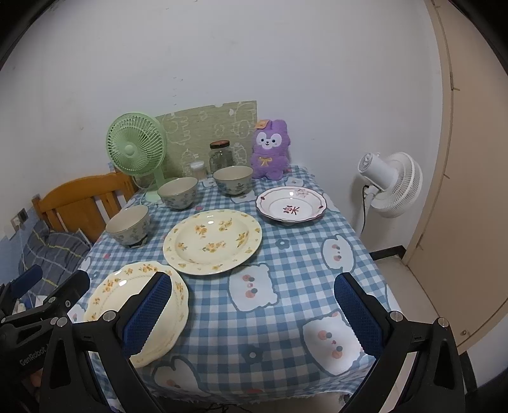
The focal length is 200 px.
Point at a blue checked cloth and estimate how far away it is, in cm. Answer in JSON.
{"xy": [295, 344], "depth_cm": 22.5}
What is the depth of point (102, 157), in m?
0.668
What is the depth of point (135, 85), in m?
0.530
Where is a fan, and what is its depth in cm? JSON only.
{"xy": [136, 137], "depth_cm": 46.0}
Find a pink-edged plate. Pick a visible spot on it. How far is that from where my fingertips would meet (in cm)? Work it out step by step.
Where the fingertips would meet: pixel (254, 272), depth ~ 12.9 cm
Pink-edged plate: pixel (286, 204), depth ~ 52.4 cm
Forward = object depth - fingertip depth = 52.4 - 12.9 = 39.5 cm
Right of the fingertips ~ 9.0 cm
Down from the fingertips ~ -7.3 cm
Straight-line distance = sqrt(forward**2 + right**2 + down**2) = sqrt(39.5**2 + 9.0**2 + (-7.3)**2) = 41.2 cm
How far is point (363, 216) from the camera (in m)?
0.758
